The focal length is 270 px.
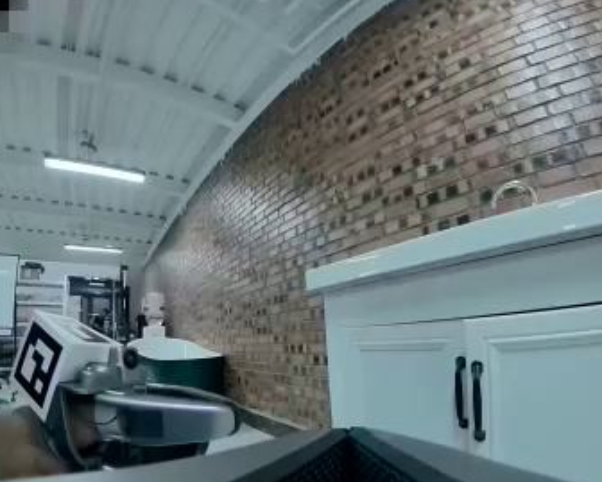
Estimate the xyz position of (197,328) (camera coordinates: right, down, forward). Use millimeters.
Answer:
(-1098, 876, 2694)

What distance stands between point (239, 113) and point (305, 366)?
2.437 m

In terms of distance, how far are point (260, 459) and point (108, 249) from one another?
19.108 ft

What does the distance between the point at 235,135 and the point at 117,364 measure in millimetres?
2697

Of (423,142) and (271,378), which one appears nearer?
(423,142)

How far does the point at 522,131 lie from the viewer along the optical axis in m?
0.723

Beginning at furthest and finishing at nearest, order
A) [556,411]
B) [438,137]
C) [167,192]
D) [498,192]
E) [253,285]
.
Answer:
1. [167,192]
2. [253,285]
3. [438,137]
4. [498,192]
5. [556,411]

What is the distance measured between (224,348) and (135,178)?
242.3 cm

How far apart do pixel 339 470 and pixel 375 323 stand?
461 mm

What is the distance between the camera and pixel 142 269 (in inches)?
196.60

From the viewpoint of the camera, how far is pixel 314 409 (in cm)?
123.9

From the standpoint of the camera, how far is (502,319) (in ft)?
1.068

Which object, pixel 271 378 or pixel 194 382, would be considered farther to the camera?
pixel 194 382

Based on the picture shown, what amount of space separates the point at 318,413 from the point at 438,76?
5.570 feet

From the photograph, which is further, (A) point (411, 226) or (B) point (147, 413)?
(A) point (411, 226)

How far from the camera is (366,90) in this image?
4.418 ft

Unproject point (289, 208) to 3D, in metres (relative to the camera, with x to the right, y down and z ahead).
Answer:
(-0.073, -0.199, 1.696)

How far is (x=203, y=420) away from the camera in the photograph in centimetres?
15.6

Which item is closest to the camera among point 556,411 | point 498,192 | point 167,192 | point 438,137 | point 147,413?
point 147,413

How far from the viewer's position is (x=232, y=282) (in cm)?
218.3

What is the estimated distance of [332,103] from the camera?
1550 millimetres

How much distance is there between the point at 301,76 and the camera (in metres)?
1.906

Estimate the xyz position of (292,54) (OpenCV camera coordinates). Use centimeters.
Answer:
(-9.3, -133.5, 183.8)
